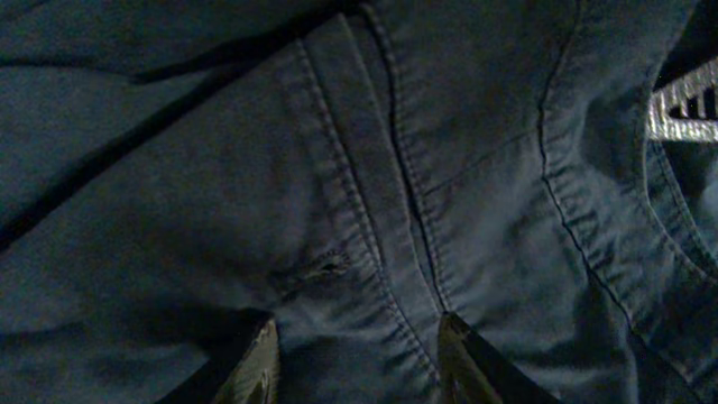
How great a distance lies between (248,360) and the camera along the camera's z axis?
72mm

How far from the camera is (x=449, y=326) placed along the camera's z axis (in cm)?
8.4

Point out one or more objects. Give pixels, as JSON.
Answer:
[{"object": "seamed cloth", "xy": [370, 192]}]
